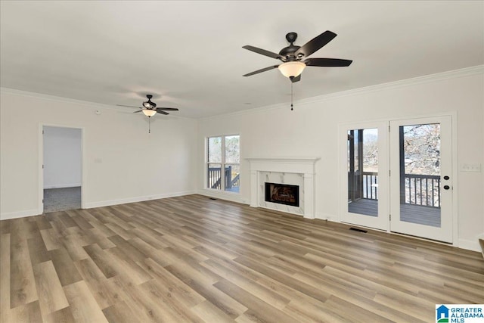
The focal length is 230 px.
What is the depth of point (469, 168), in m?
3.536
